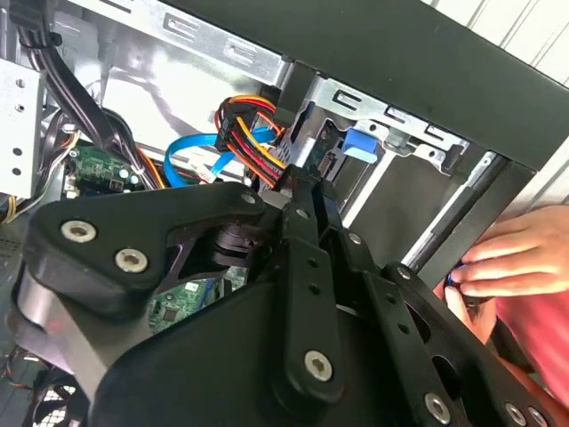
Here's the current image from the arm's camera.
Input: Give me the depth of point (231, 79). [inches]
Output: approximately 11.7 in
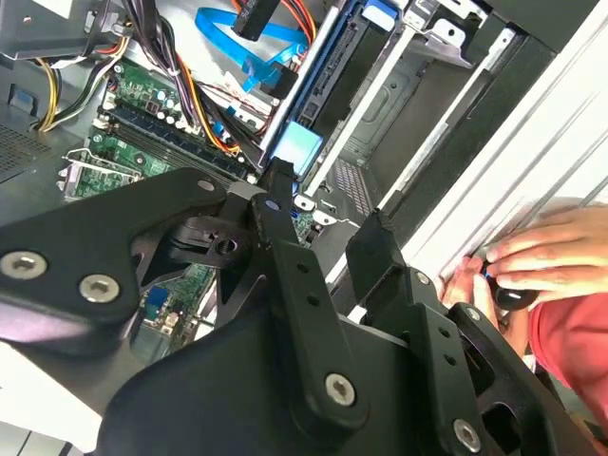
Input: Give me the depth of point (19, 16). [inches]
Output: approximately 8.1 in
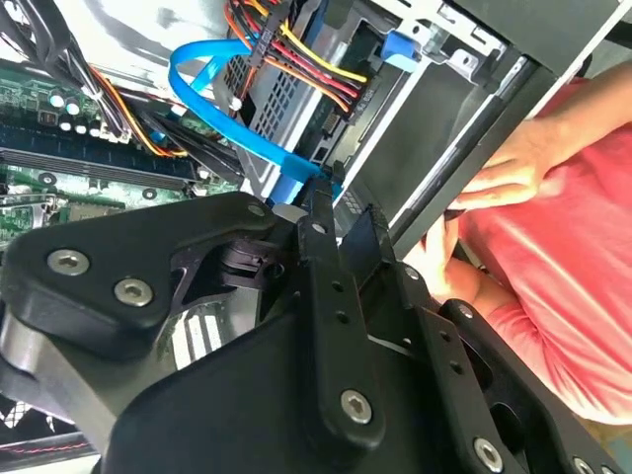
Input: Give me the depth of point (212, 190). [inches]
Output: approximately 14.2 in
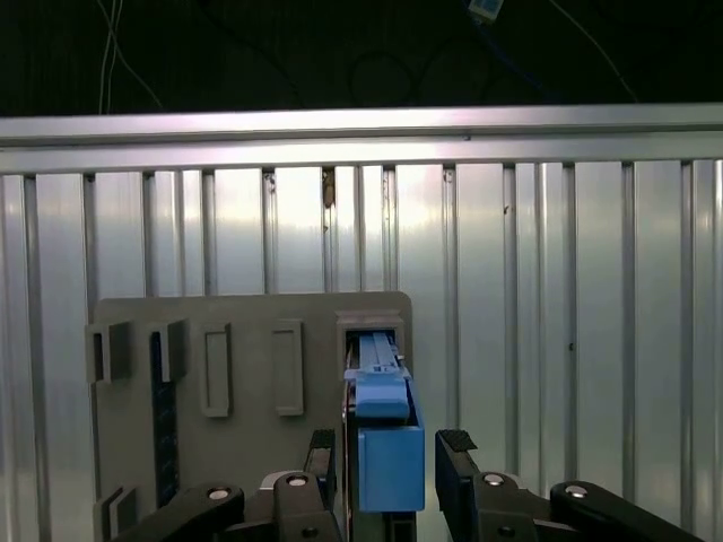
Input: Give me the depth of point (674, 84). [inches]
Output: approximately 39.7 in
